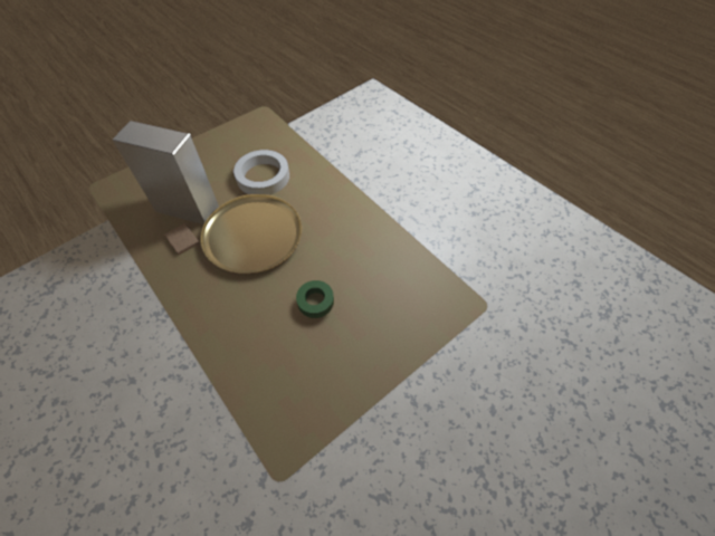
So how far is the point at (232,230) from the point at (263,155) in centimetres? 18
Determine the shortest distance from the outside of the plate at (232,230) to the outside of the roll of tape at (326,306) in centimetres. 6
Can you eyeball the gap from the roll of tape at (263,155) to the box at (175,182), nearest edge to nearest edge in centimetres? 6
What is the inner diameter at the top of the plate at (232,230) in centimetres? 17
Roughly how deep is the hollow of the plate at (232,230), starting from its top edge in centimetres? 1
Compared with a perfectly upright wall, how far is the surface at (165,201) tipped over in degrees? 0
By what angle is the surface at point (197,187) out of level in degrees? 90
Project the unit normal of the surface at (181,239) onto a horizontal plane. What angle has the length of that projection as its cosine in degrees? 90
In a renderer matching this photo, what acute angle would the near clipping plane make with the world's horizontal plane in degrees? 33
